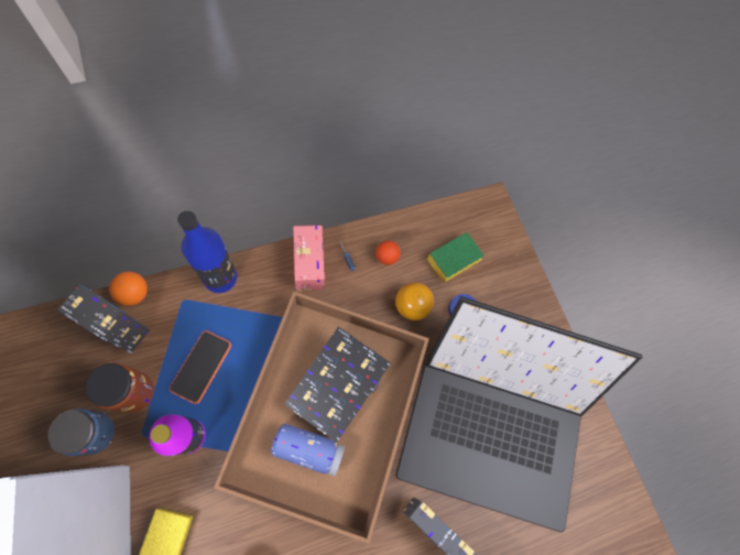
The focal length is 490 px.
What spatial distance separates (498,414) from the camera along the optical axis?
1.04m

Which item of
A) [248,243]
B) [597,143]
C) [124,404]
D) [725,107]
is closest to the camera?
[124,404]

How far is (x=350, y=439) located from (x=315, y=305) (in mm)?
289

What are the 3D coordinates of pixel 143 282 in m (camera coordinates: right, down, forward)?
(-0.480, 0.011, 1.024)

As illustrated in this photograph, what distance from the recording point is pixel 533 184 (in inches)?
81.06

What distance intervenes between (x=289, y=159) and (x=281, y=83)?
0.38 m

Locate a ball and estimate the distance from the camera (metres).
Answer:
(388, 252), 1.093 metres

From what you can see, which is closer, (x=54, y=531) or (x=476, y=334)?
(x=54, y=531)

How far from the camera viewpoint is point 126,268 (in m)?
1.76

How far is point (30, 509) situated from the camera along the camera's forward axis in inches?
23.91

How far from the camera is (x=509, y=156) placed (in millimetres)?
2091

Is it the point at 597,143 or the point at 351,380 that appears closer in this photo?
the point at 351,380

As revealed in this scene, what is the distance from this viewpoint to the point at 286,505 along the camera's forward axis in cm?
93.9

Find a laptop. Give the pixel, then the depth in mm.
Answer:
(505, 411), 1048 mm

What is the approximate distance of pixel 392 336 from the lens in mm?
1072

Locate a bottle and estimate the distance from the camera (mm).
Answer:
(176,435), 831 mm

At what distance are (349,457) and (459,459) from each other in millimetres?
228

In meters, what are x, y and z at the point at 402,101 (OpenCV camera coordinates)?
(0.141, -0.767, 2.126)

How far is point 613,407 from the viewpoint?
178.3 centimetres

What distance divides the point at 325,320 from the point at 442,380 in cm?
28.6
